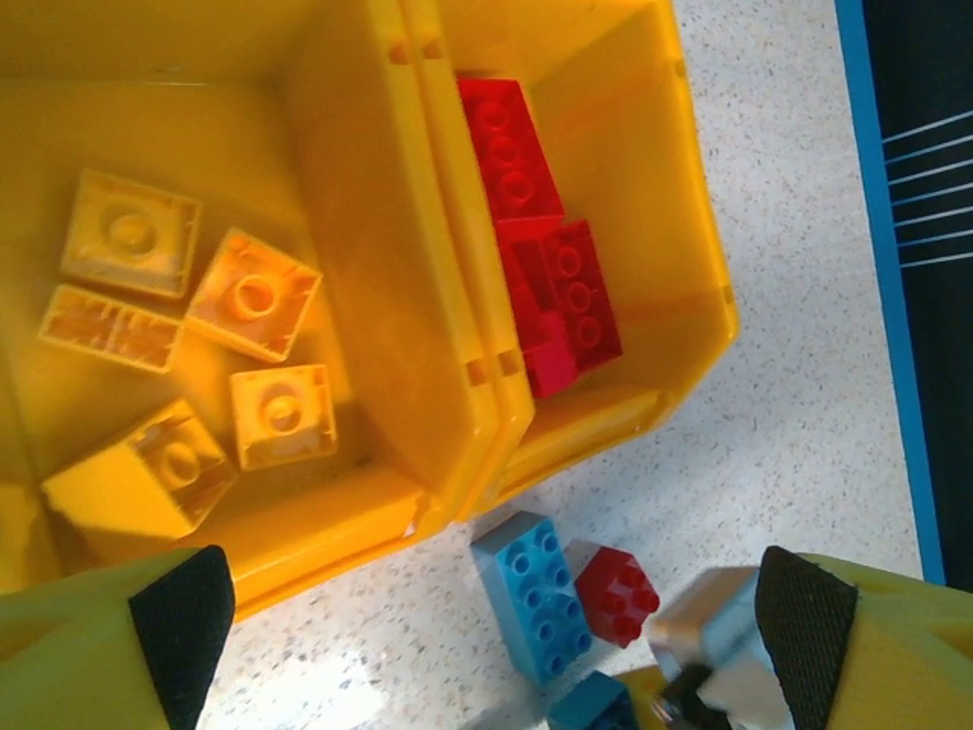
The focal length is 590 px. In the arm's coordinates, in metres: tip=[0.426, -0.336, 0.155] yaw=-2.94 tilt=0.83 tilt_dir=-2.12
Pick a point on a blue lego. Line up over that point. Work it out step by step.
Blue lego: pixel (519, 555)
Where the gripper would land: (277, 500)
Offset right in the image ≈ 0.095 m
Offset up in the image ≈ -0.029 m
Image right, in the arm's axes = (cos(yaw), sin(yaw)) = (cos(-2.94), sin(-2.94)) = (-0.980, -0.200)
Image up, in the arm's axes = (-sin(yaw), cos(yaw)) = (0.200, -0.980)
Move = offset right × image right + offset up × image up = 0.095 × (-0.980, -0.200) + (-0.029) × (0.200, -0.980) = (-0.099, 0.009) m
New position = tip + move = (0.426, -0.336) + (-0.099, 0.009) = (0.327, -0.327) m
Length of the move = √((-0.099)² + 0.009²) = 0.099 m
Lined up to begin with (within 0.02 m)? 0.099 ≥ 0.02, so no
